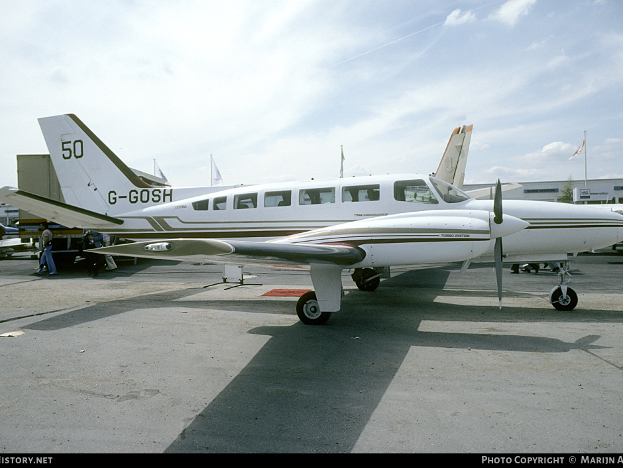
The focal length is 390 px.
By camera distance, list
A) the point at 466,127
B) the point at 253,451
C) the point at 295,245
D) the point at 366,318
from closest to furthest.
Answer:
the point at 253,451 < the point at 295,245 < the point at 366,318 < the point at 466,127

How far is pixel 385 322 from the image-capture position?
723cm

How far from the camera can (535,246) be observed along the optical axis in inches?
308

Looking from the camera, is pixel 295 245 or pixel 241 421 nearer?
pixel 241 421

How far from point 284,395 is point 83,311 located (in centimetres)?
608

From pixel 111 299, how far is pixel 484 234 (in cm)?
858

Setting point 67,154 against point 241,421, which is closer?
point 241,421

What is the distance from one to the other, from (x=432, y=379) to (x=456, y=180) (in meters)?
17.8

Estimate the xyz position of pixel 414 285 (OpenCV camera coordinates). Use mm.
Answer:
(3066, 1518, 11669)

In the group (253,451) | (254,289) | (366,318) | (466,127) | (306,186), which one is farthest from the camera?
(466,127)

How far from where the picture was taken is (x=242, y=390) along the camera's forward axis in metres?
4.29

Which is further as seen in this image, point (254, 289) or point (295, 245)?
point (254, 289)

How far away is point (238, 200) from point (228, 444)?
6.83m

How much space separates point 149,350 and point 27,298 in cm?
617

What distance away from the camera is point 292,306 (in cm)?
886

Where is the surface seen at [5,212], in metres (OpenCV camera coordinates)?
(-60.44, -4.19, 77.84)

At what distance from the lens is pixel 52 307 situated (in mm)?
8582

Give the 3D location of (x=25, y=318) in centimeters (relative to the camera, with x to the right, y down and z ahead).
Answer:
(-545, 162, 750)

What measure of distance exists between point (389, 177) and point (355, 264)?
2635 millimetres

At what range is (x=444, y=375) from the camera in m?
4.62

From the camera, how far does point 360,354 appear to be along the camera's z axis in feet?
17.9

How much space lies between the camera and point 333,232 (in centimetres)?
732

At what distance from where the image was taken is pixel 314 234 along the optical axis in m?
7.43
